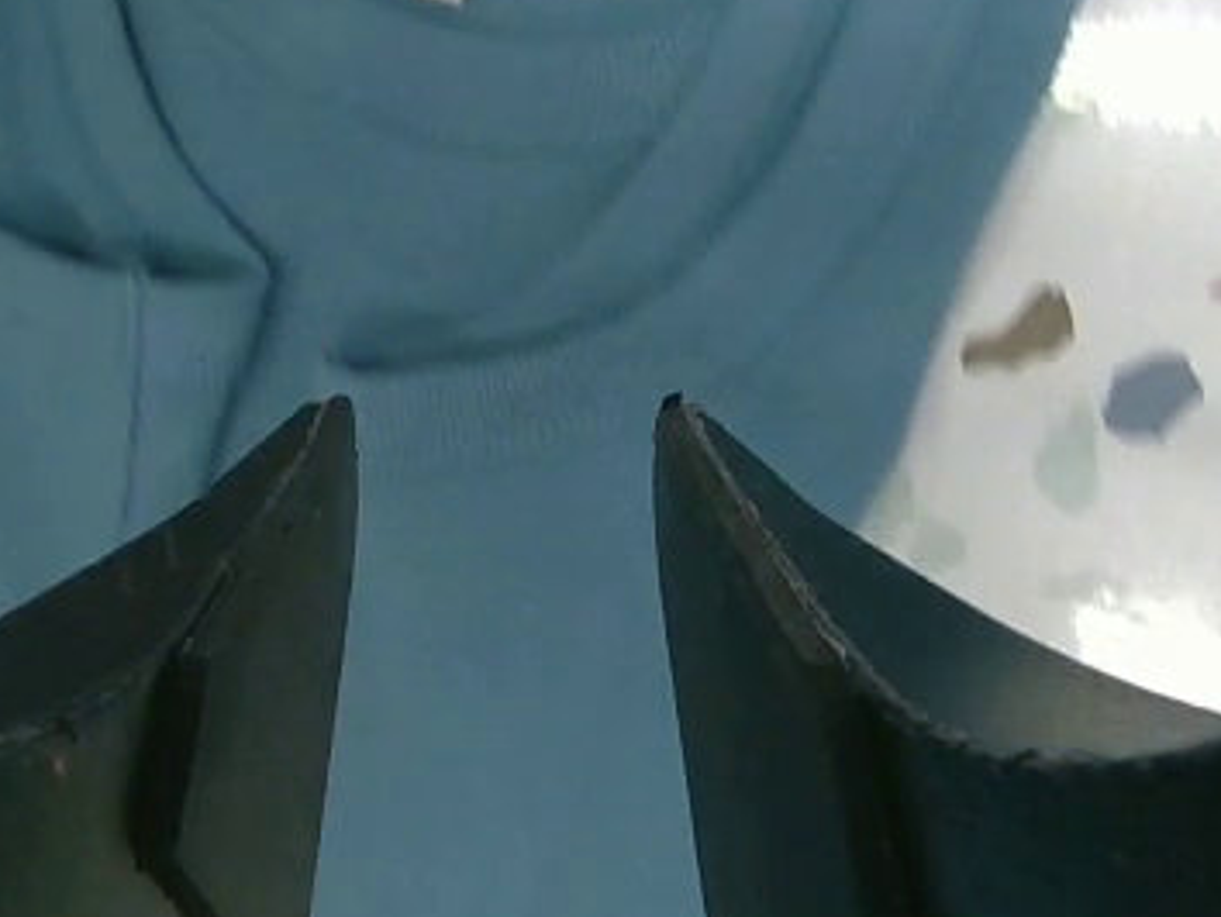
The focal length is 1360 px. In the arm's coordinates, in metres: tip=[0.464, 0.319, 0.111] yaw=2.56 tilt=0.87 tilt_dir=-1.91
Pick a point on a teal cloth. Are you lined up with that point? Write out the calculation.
Teal cloth: pixel (488, 115)
Spot straight below the gripper: (647, 358)
Error right in the image ≈ -0.029 m
Error up in the image ≈ 0.042 m
Image right, in the arm's axes = (cos(yaw), sin(yaw)) = (cos(2.56), sin(2.56)) = (-0.836, 0.549)
Image up, in the arm's axes = (-sin(yaw), cos(yaw)) = (-0.549, -0.836)
Move = error right · image right + error up · image up = -0.029 · (-0.836, 0.549) + 0.042 · (-0.549, -0.836) = (0.001, -0.051) m
New position = tip + move = (0.464, 0.319) + (0.001, -0.051) = (0.465, 0.268) m
Length of the move = √(0.001² + (-0.051)²) = 0.051 m
Lined up (within 0.02 m)? 0.051 ≥ 0.02, so no
